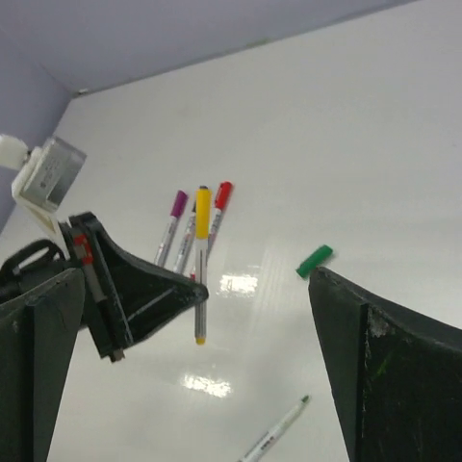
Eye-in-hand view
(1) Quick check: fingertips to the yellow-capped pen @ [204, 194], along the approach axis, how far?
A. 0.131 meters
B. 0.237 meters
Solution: A. 0.131 meters
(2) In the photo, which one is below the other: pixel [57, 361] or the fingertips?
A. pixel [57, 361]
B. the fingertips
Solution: A. pixel [57, 361]
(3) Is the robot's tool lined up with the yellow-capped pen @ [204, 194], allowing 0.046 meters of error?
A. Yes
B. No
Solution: B. No
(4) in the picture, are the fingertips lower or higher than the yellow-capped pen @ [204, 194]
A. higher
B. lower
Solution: B. lower
